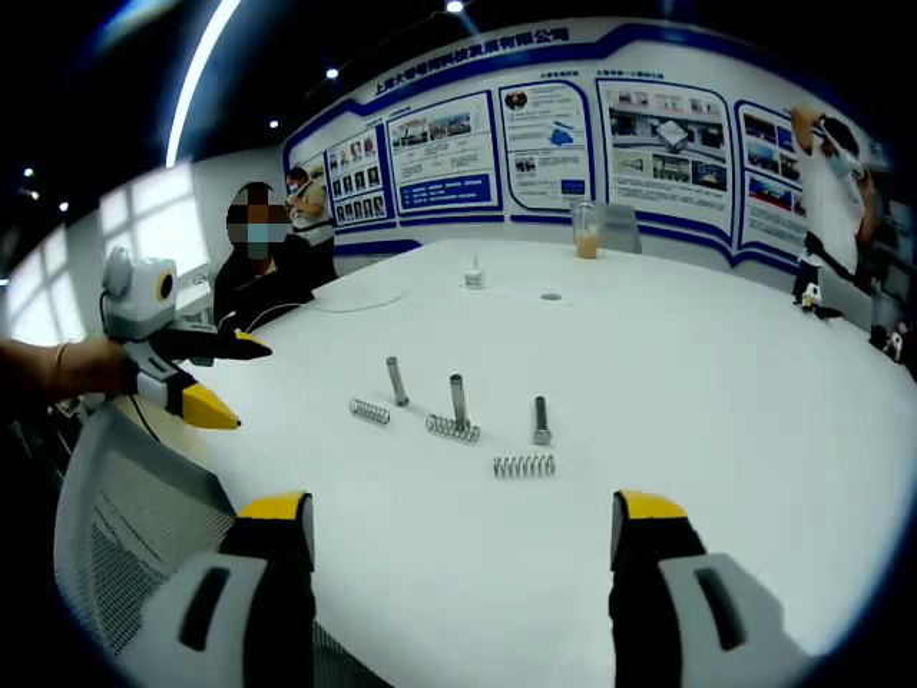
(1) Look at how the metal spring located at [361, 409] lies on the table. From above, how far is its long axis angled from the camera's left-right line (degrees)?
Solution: 28
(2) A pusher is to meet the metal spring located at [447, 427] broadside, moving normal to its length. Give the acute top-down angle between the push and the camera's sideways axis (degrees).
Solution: 61
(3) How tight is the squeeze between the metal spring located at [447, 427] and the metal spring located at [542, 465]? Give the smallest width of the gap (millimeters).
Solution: 34
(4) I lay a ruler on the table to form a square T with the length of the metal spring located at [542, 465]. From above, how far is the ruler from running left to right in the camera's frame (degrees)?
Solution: 83
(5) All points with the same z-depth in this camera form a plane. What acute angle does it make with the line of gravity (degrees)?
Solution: 28
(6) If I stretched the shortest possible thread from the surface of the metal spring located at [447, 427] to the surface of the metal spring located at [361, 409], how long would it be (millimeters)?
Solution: 39
